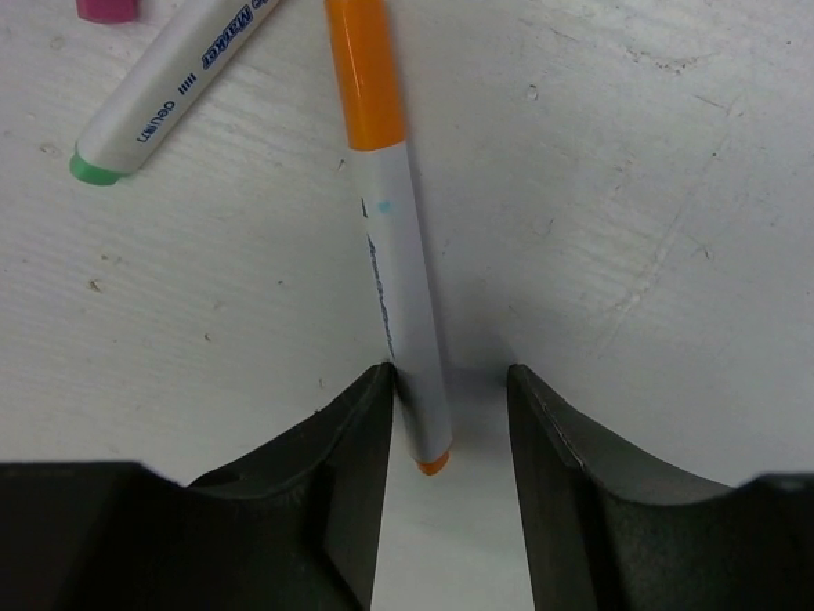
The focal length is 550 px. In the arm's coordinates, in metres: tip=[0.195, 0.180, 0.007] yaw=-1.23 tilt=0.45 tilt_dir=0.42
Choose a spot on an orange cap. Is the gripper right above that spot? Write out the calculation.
Orange cap: at (357, 17)
Going straight down, the gripper lands at: (448, 353)
Offset right in the picture ≈ -0.017 m
Offset up in the picture ≈ 0.083 m
Picture right, in the arm's axes = (cos(yaw), sin(yaw)) = (cos(-1.23), sin(-1.23)) = (0.334, -0.942)
Picture up, in the arm's axes = (-sin(yaw), cos(yaw)) = (0.942, 0.334)
Move = offset right × picture right + offset up × picture up = -0.017 × (0.334, -0.942) + 0.083 × (0.942, 0.334) = (0.073, 0.044) m
New position = tip + move = (0.195, 0.180) + (0.073, 0.044) = (0.268, 0.224) m
Length of the move = √(0.073² + 0.044²) = 0.085 m
Lined up (within 0.02 m)? 0.085 ≥ 0.02, so no
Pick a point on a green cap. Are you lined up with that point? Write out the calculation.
Green cap: at (97, 176)
Going straight down, the gripper lands at: (448, 353)
Offset right in the picture ≈ -0.079 m
Offset up in the picture ≈ 0.051 m
Picture right, in the arm's axes = (cos(yaw), sin(yaw)) = (cos(-1.23), sin(-1.23)) = (0.334, -0.942)
Picture up, in the arm's axes = (-sin(yaw), cos(yaw)) = (0.942, 0.334)
Move = offset right × picture right + offset up × picture up = -0.079 × (0.334, -0.942) + 0.051 × (0.942, 0.334) = (0.022, 0.091) m
New position = tip + move = (0.195, 0.180) + (0.022, 0.091) = (0.217, 0.271) m
Length of the move = √(0.022² + 0.091²) = 0.094 m
Lined up (within 0.02 m)? 0.094 ≥ 0.02, so no
